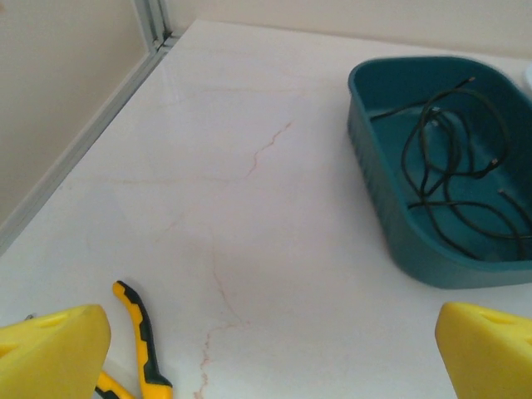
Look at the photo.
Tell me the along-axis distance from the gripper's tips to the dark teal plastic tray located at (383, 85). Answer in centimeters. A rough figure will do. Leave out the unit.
31
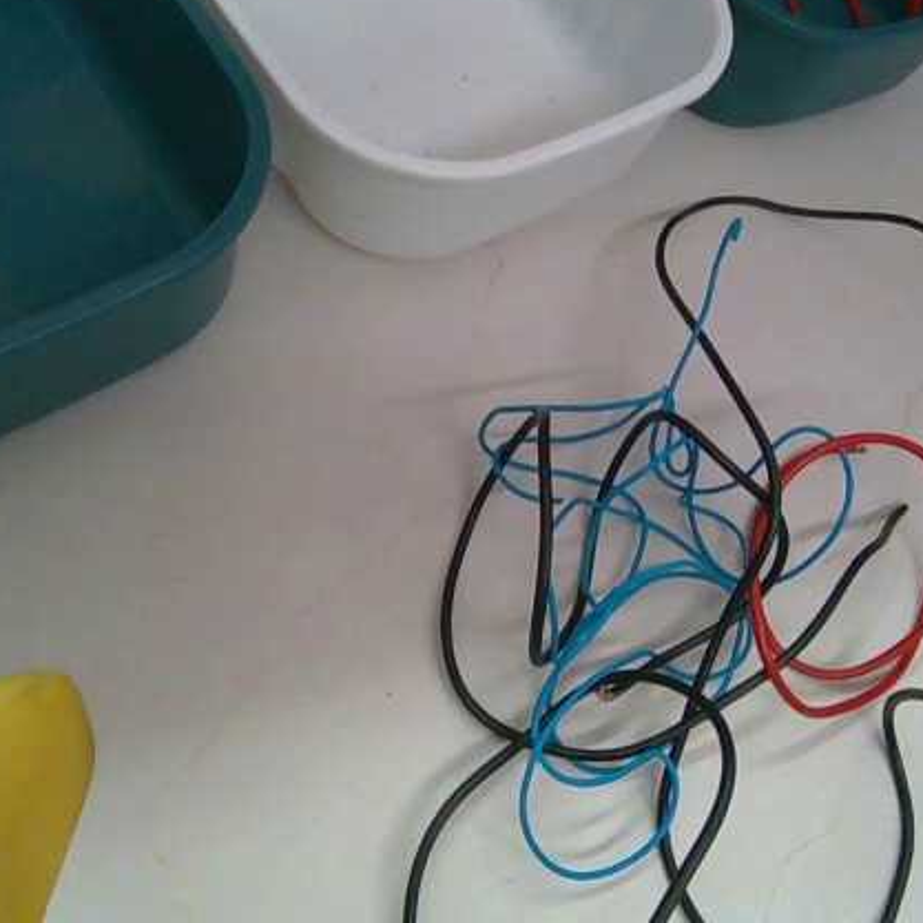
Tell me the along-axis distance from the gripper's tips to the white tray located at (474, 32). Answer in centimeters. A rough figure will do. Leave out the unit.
31
